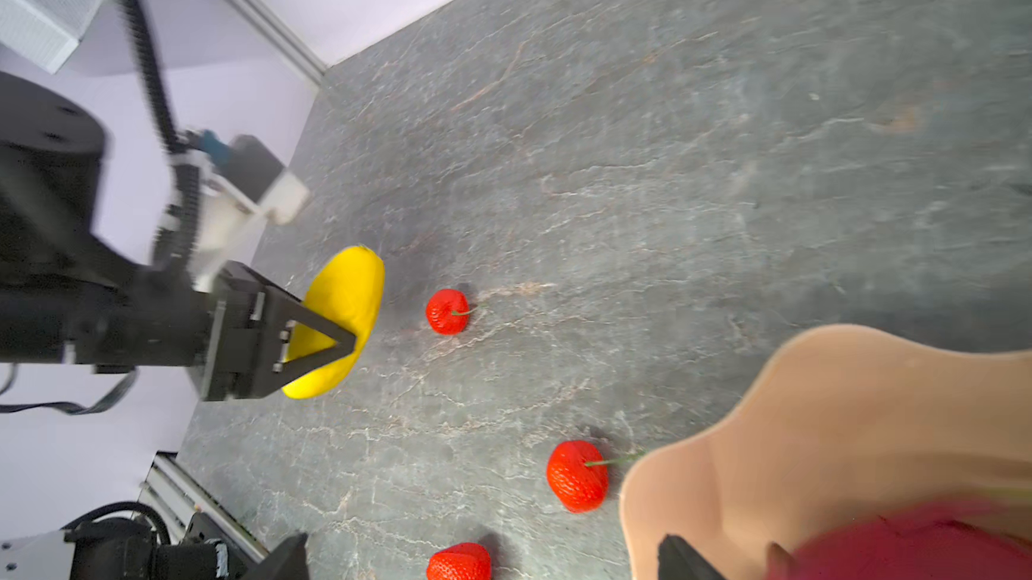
Find the true width of the red berry @ [446, 312]. Use cm. A rough figure will do. Answer in JSON.
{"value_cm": 4}
